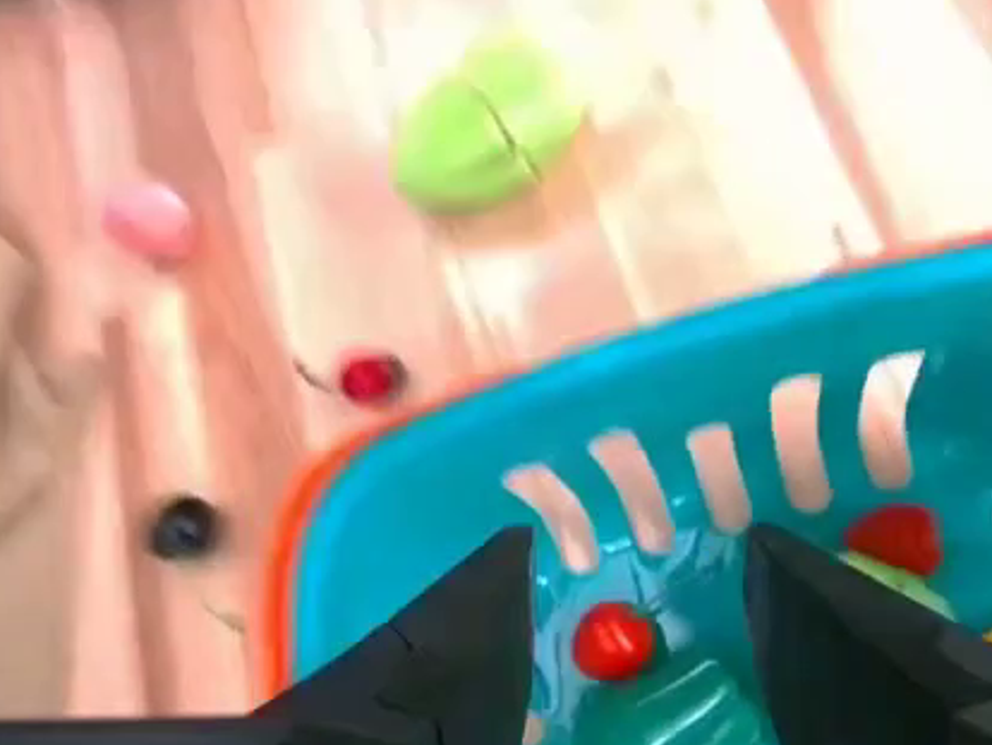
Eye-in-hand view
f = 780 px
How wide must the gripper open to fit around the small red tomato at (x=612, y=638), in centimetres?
2.6 centimetres
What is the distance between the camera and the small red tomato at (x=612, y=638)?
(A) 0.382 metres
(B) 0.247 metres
(B)
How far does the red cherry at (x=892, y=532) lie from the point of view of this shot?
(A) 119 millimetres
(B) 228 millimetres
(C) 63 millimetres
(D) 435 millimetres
(B)
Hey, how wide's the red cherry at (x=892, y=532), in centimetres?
2.3 centimetres
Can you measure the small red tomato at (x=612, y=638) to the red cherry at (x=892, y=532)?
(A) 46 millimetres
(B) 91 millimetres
(B)
